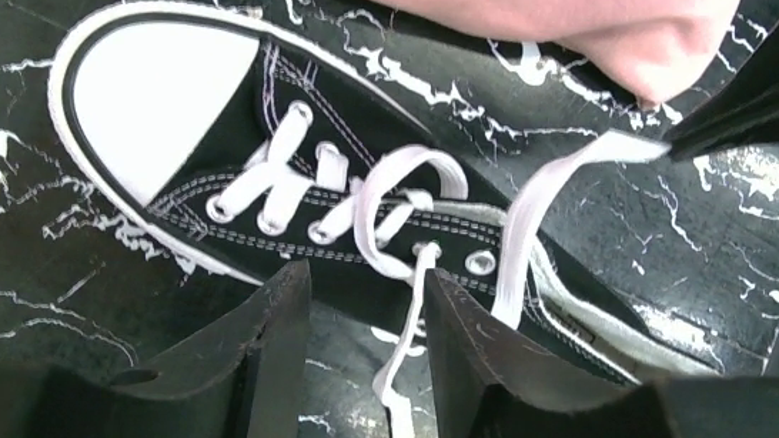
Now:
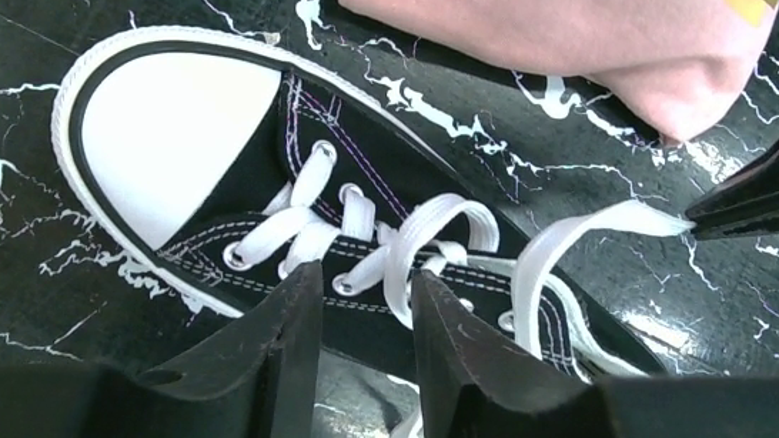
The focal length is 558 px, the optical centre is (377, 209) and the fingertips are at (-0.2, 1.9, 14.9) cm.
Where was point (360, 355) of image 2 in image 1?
[341, 307]
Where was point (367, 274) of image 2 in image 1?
[340, 221]
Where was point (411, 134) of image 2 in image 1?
[387, 99]
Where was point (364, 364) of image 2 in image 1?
[346, 316]
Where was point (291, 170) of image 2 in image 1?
[268, 129]
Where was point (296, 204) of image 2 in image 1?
[272, 159]
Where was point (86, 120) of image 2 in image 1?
[77, 86]
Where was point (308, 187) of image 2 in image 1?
[285, 144]
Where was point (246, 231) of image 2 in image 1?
[226, 184]
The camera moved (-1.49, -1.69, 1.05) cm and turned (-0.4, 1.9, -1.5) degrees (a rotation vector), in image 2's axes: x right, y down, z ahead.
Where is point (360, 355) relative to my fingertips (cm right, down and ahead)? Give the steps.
In image 1: (341, 307)
Lens distortion: small
Corrected for the turn = (341, 307) rotated by (0.4, -1.9, 1.5) degrees = (320, 302)
Parallax in y = 302 − 355 = -53 px
Pixels from centre = 302 − 209 = 93 px
Depth = (focal length × move down − pixels from centre × move ahead) / parallax = (558 × (-1.69) − 93 × 1.05) / (-53) = (-943.02 − 97.65) / (-53) = -1040.67 / (-53) = 19.6 cm
Right of the camera = (x − centre x) × depth / focal length = (360 − 377) × 19.6 / 558 = -0.6 cm
Down from the camera = (y − centre y) × depth / focal length = (355 − 209) × 19.6 / 558 = 5.1 cm
From the fingertips = (right, down, depth) − fingertips = (-0.6, 5.1, 19.6) − (-0.2, 1.9, 14.9) = (-0.4, 3.2, 4.7) cm
Between the fingers? no
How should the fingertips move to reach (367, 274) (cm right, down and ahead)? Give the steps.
In image 1: (340, 221)
Lens distortion: small
Corrected for the turn = (340, 221) rotated by (0.4, -1.9, 1.5) degrees = (321, 216)
Parallax in y = 216 − 274 = -58 px
Pixels from centre = 216 − 209 = 7 px
Depth = (focal length × move down − pixels from centre × move ahead) / parallax = (558 × (-1.69) − 7 × 1.05) / (-58) = (-943.02 − 7.35) / (-58) = -950.37 / (-58) = 16.4 cm
Right of the camera = (x − centre x) × depth / focal length = (367 − 377) × 16.4 / 558 = -0.3 cm
Down from the camera = (y − centre y) × depth / focal length = (274 − 209) × 16.4 / 558 = 1.9 cm
From the fingertips = (right, down, depth) − fingertips = (-0.3, 1.9, 16.4) − (-0.2, 1.9, 14.9) = (-0.1, 0.0, 1.5) cm
Between the fingers? maybe
